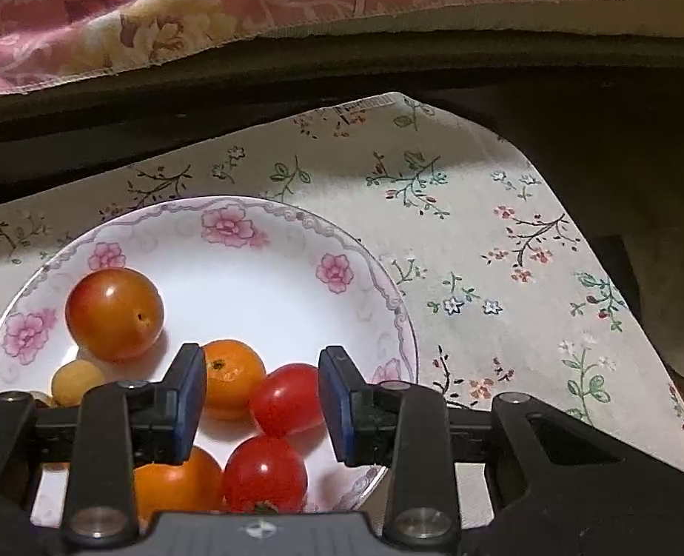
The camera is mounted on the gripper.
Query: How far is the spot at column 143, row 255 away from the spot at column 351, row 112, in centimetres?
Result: 14
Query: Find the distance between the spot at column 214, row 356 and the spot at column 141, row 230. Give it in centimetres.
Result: 9
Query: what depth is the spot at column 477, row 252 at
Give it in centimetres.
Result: 28
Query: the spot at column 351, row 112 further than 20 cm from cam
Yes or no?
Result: Yes
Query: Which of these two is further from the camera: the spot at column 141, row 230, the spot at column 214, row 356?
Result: spot at column 141, row 230
